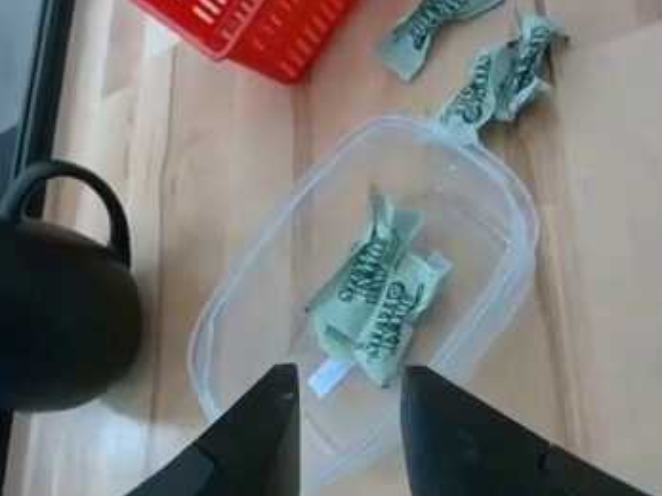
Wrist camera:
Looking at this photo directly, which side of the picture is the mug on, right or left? left
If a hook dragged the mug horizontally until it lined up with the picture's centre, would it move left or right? right
